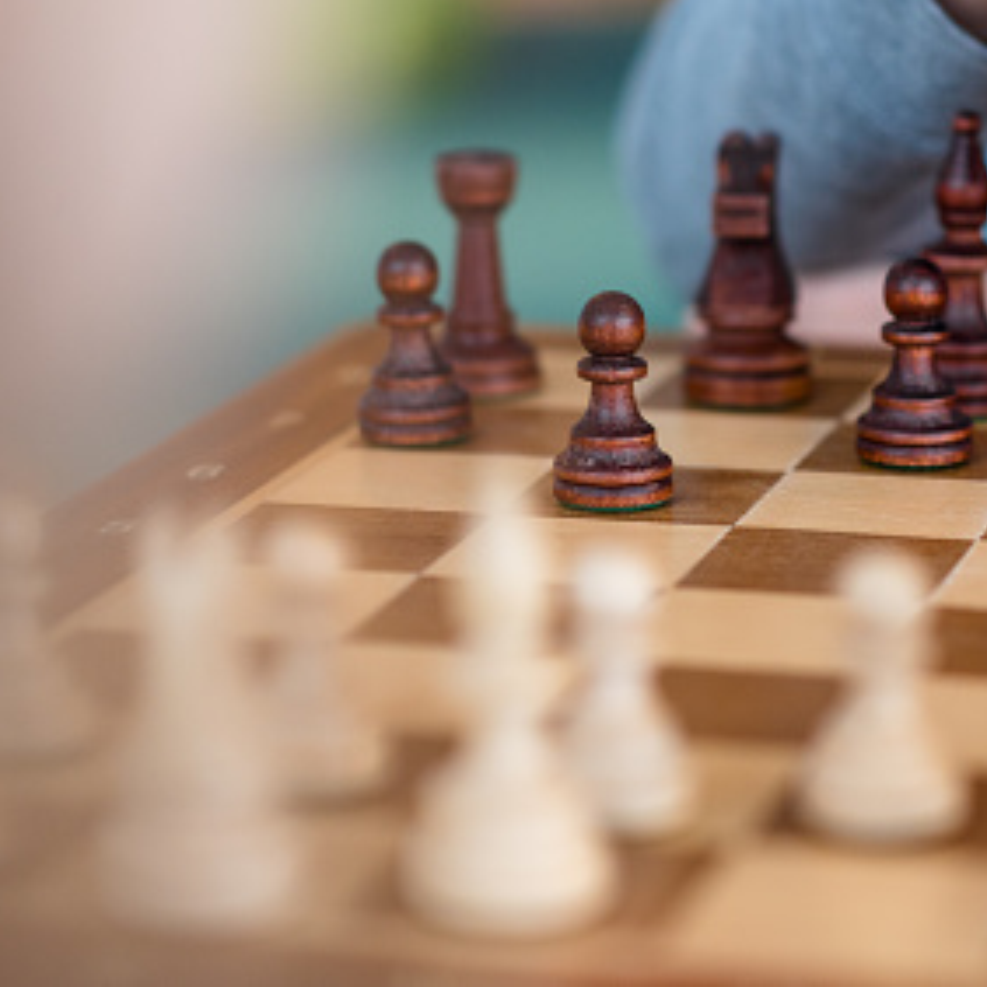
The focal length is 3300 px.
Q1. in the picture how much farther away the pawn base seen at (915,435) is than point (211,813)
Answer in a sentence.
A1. The depth of the pawn base seen at (915,435) exceeds that of point (211,813) by 191 mm.

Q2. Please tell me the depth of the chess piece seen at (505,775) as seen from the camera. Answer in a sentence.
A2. In camera coordinates, the chess piece seen at (505,775) has a depth of 520 mm.

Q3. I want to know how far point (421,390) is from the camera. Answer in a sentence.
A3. Point (421,390) has a depth from the camera of 741 mm.

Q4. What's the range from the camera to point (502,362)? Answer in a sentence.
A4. The distance between the camera and point (502,362) comes out to 792 mm.

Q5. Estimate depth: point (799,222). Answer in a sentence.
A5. Point (799,222) lies at roughly 980 mm from the camera.

